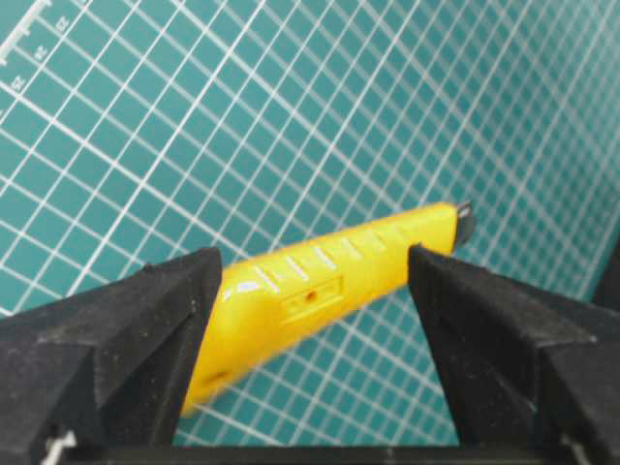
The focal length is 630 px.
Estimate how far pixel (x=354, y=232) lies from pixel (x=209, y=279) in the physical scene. 8.2 centimeters
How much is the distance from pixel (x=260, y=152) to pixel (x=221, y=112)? 1.8 centimeters
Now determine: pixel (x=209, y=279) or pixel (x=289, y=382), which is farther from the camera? Pixel (x=289, y=382)
